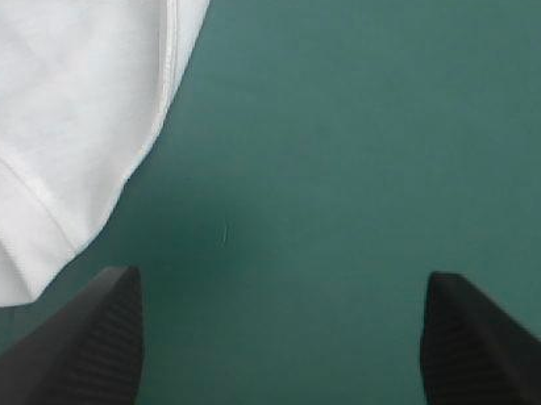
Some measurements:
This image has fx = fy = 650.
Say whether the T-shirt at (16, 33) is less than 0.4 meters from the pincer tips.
Yes.
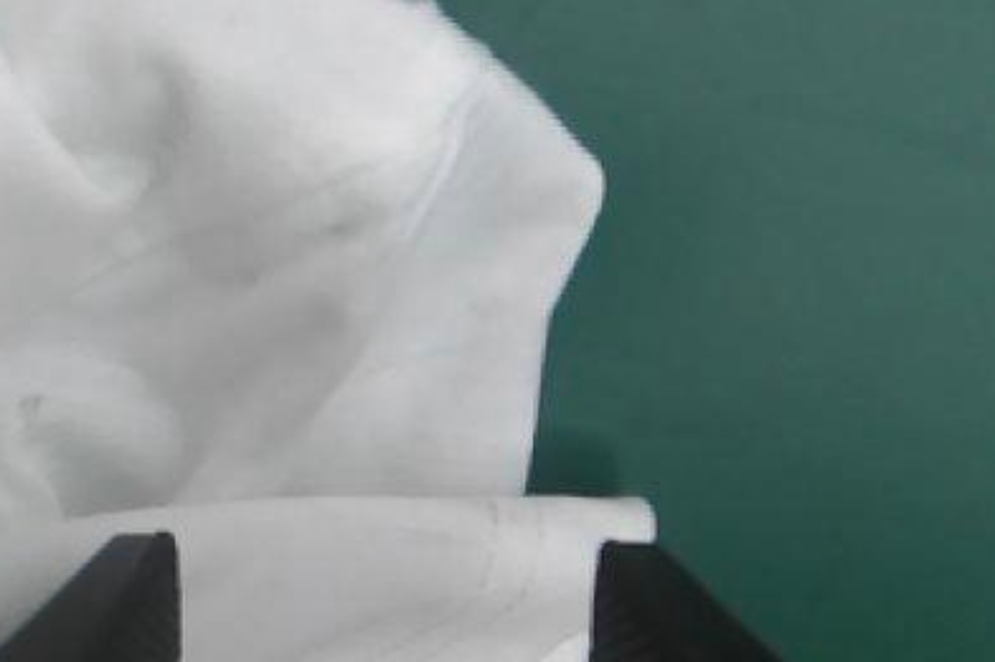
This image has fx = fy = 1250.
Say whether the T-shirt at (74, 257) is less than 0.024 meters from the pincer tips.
No.
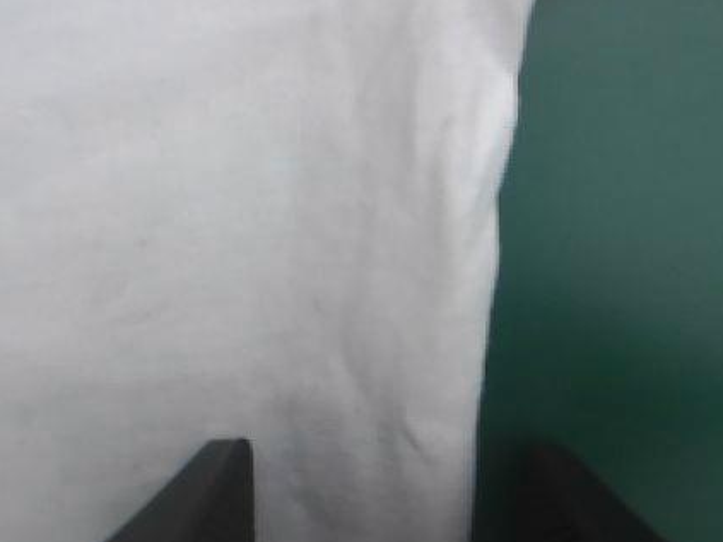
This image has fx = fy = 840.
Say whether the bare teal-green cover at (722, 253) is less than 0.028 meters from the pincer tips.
No.
